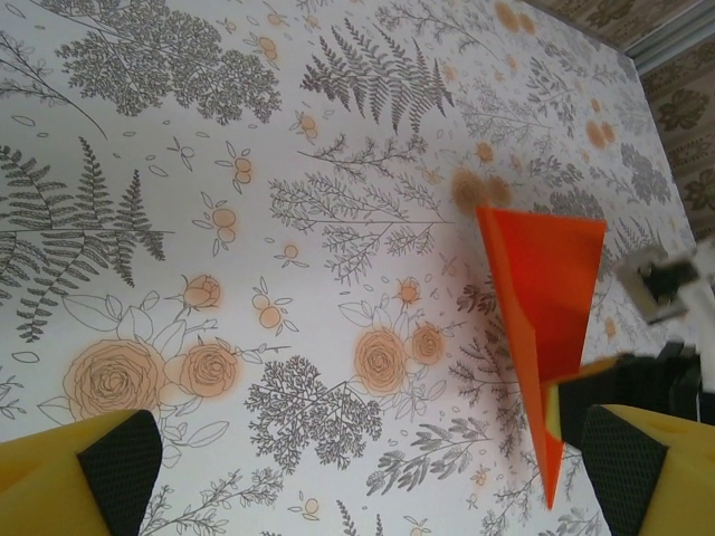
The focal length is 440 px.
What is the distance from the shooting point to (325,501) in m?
0.233

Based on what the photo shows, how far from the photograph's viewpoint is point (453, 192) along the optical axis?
1.180ft

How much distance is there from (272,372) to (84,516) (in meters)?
0.166

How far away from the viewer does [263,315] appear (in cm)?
24.2

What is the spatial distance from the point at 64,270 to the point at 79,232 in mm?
19

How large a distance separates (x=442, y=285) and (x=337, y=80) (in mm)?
170

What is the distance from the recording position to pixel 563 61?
1.799 feet

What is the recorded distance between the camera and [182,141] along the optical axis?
0.242 metres

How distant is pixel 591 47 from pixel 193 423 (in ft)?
2.281

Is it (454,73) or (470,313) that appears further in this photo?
(454,73)

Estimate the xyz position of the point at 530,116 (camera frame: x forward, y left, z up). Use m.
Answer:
(0.464, -0.181, 0.163)

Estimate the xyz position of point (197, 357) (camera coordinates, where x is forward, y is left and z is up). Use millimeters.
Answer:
(217, 82, -45)

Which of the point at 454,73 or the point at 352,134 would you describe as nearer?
the point at 352,134

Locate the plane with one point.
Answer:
(547, 290)

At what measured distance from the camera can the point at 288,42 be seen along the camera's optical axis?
30.4cm

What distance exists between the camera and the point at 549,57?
1.734 ft

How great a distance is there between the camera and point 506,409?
32.8 centimetres

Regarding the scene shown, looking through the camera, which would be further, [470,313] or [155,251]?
[470,313]
